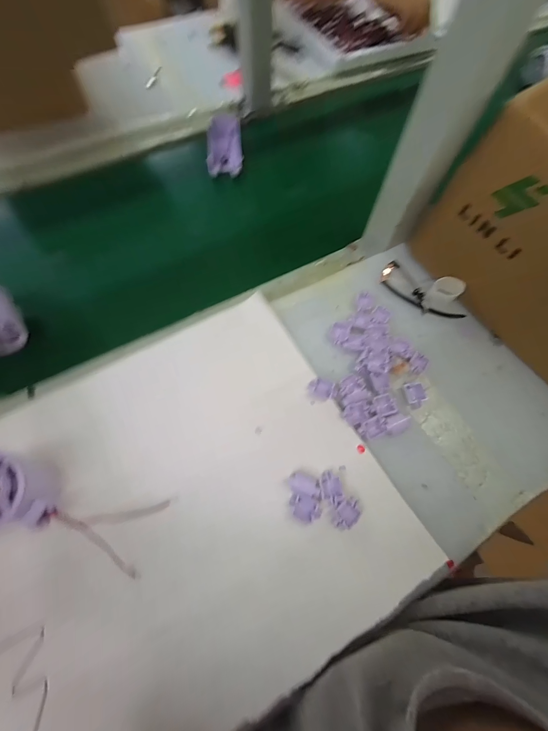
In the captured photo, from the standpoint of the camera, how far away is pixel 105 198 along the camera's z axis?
1.716 ft

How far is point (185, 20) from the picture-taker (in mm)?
522

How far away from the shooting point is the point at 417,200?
30.4 cm

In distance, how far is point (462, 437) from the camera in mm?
291

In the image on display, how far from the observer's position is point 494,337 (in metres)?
0.333

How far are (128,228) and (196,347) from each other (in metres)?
0.375

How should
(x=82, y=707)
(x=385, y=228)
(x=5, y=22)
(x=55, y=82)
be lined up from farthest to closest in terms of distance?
(x=55, y=82), (x=5, y=22), (x=385, y=228), (x=82, y=707)

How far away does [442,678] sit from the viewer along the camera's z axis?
150mm

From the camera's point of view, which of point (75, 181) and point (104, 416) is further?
point (75, 181)

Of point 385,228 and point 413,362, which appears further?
point 385,228

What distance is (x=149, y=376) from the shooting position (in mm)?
321

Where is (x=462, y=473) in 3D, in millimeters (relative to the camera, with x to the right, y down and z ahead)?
(182, 104, 278)

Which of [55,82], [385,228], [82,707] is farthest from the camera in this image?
[55,82]

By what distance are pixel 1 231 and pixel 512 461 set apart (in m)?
0.703

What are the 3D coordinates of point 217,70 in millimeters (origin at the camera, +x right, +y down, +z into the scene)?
(-114, -599, 584)

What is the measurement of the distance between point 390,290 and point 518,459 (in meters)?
0.220

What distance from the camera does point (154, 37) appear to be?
51.2 cm

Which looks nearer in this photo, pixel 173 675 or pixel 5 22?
pixel 173 675

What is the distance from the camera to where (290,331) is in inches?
12.58

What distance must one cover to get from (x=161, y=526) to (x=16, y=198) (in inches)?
20.22

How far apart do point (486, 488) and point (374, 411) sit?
124 mm

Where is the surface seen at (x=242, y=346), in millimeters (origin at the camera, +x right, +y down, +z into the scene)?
(-37, -22, 334)

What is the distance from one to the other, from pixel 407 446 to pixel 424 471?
0.026 m
